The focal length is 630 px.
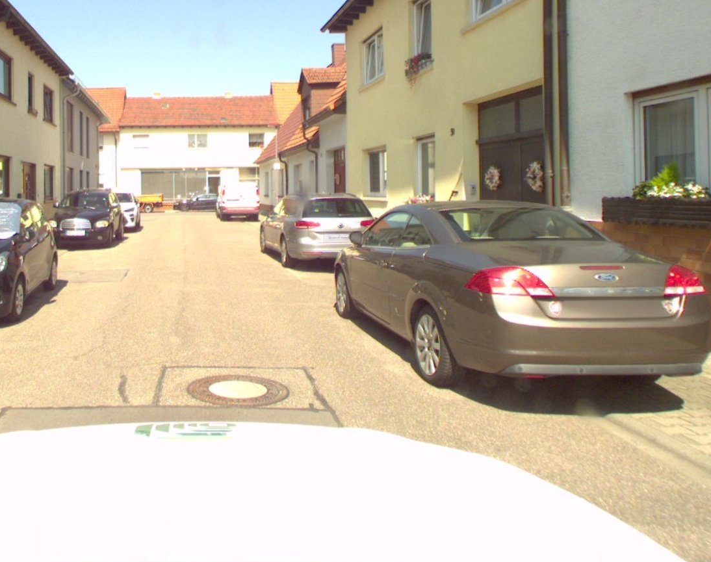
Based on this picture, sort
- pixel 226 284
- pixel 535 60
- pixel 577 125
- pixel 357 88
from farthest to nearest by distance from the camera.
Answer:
1. pixel 357 88
2. pixel 226 284
3. pixel 535 60
4. pixel 577 125

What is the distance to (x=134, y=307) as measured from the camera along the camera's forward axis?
787 cm

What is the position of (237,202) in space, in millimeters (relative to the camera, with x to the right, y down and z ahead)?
(-5622, -3563, 29470)

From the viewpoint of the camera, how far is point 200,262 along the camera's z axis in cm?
1293

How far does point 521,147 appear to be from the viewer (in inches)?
405

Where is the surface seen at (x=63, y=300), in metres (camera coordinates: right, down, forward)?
(-4.17, 0.35, 8.46)

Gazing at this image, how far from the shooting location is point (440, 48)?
1208 centimetres

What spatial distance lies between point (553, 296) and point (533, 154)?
574 cm

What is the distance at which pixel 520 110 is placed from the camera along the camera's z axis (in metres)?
10.3

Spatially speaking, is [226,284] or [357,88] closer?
[226,284]

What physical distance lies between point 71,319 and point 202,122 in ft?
138

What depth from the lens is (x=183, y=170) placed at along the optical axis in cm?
4640

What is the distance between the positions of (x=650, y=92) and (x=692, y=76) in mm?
684

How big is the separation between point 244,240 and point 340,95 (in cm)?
559

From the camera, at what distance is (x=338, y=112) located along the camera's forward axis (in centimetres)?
1865

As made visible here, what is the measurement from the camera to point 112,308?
786 centimetres

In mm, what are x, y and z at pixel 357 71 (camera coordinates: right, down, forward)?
(-8, -5606, 17277)

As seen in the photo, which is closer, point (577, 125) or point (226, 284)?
point (577, 125)

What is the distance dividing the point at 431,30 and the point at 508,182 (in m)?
3.59

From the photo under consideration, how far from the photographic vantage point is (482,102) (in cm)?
1135

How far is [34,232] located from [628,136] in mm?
7112

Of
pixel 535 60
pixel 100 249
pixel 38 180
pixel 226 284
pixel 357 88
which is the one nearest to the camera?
pixel 535 60

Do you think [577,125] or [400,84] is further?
[400,84]
